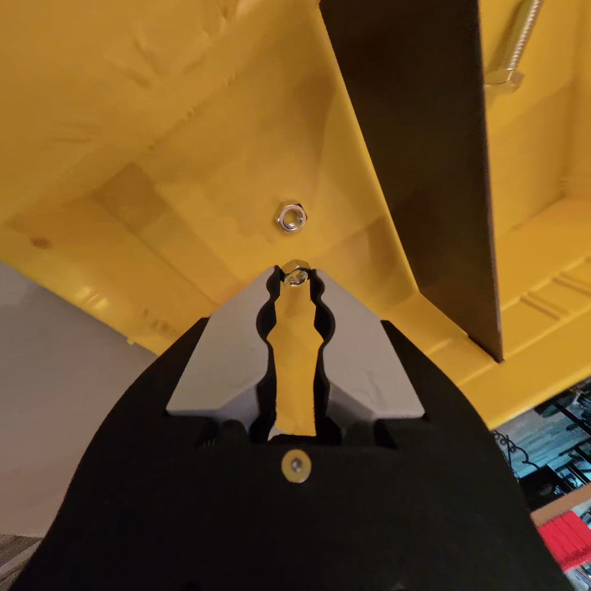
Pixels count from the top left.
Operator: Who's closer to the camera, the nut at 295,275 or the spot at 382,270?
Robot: nut at 295,275
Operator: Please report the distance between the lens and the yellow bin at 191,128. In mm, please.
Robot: 116
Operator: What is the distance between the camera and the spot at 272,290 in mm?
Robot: 119
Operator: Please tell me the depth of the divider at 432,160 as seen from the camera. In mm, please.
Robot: 99
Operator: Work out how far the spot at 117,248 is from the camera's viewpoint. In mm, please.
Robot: 116
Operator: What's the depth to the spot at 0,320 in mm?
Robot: 141
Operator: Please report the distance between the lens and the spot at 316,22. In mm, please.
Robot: 108
